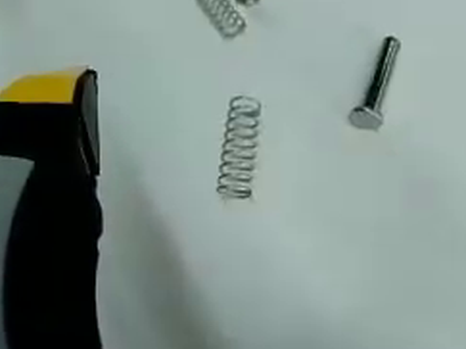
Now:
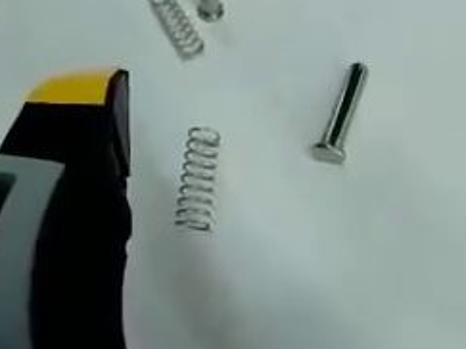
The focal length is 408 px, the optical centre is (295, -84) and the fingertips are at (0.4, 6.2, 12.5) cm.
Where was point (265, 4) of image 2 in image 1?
out of view
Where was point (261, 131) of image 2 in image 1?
[301, 100]
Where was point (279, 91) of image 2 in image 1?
[315, 66]
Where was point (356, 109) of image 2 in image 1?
[391, 78]
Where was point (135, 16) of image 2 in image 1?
[174, 2]
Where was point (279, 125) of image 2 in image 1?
[317, 95]
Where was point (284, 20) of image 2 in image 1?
[318, 3]
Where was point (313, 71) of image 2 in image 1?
[347, 47]
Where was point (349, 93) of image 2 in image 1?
[384, 63]
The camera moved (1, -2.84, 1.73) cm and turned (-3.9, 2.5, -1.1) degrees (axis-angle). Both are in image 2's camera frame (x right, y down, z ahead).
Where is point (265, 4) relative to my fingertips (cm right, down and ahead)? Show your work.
Same point in image 1: out of view, so can't triangulate
Depth ≈ 28.2 cm
Right of the camera = (x - centre x) * depth / focal length = (265 - 295) * 28.2 / 408 = -2.1 cm
Down from the camera = (y - centre y) * depth / focal length = (4 - (-84)) * 28.2 / 408 = 6.1 cm
Offset = (right, down, depth) - fingertips = (-2.1, 6.1, 28.2) - (0.4, 6.2, 12.5) = (-2.5, -0.1, 15.7) cm
Would closing now pinch that exact spot? no
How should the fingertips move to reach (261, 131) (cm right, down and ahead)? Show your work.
Same point in image 1: (301, 100)
Lens distortion: too large to triangulate
Depth ≈ 19.6 cm
Right of the camera ≈ -1.8 cm
Down from the camera ≈ 11.5 cm
Offset = (right, down, depth) - fingertips = (-1.8, 11.5, 19.6) - (0.4, 6.2, 12.5) = (-2.2, 5.3, 7.1) cm
Would closing now pinch that exact spot? no
